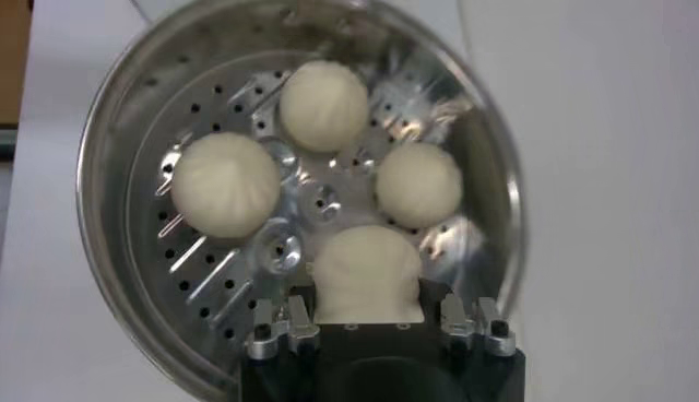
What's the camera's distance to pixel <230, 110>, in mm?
294 millimeters.

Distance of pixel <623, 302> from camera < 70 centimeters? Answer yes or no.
Yes.

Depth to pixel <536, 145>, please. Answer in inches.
19.4 inches.

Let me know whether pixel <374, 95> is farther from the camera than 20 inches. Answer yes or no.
No.

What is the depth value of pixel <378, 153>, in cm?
32.6 centimeters.

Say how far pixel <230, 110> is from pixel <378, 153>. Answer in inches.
5.1 inches.

